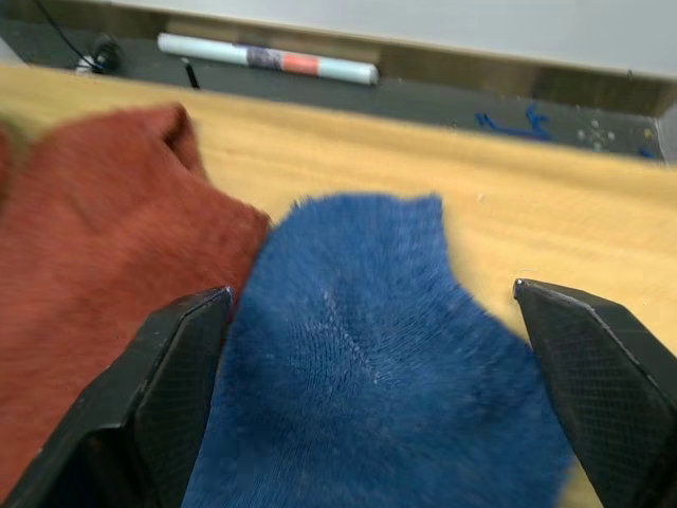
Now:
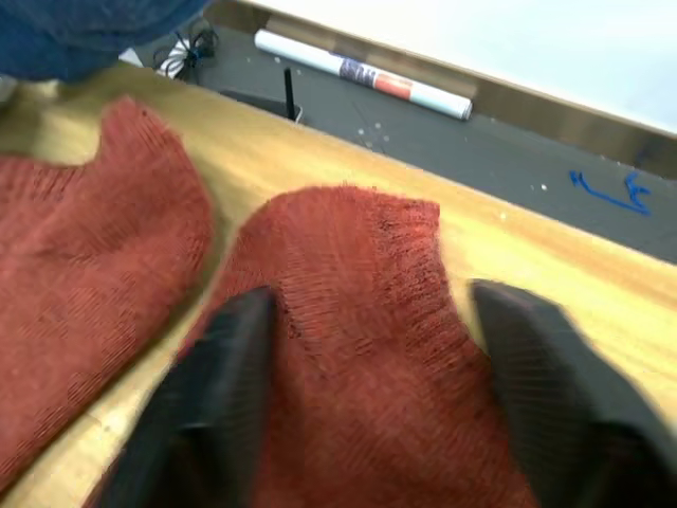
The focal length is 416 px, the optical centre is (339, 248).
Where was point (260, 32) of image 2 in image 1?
[162, 36]
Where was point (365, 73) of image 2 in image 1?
[272, 57]
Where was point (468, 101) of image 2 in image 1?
[372, 66]
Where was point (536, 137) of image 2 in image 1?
[442, 88]
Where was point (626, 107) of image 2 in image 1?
[511, 45]
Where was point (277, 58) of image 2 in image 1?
[184, 59]
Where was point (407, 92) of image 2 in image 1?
[315, 68]
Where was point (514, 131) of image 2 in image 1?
[421, 87]
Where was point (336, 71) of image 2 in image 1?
[244, 61]
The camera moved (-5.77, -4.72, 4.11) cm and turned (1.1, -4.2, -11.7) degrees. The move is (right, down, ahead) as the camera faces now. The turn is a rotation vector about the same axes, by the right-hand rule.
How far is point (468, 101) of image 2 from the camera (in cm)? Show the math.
In image 1: (372, 66)
Lens distortion: small
Corrected for the turn = (372, 66) rotated by (-1.1, 4.2, 11.7) degrees = (438, 87)
Disparity in x = 438 - 468 = -30 px
Pixels from centre = 438 - 339 = 99 px
Depth = (focal length * move right - pixels from centre * move ahead) / disparity = (416 * (-5.77) - 99 * 4.11) / (-30) = (-2400.32 - 406.89) / (-30) = -2807.21 / (-30) = 93.6 cm
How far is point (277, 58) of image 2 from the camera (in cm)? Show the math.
In image 1: (184, 59)
Lens distortion: small
Corrected for the turn = (184, 59) rotated by (-1.1, 4.2, 11.7) degrees = (258, 49)
Disparity in x = 258 - 277 = -19 px
Pixels from centre = 258 - 339 = -81 px
Depth = (focal length * move right - pixels from centre * move ahead) / disparity = (416 * (-5.77) - (-81) * 4.11) / (-19) = (-2400.32 - (-332.91)) / (-19) = -2067.41 / (-19) = 108.8 cm
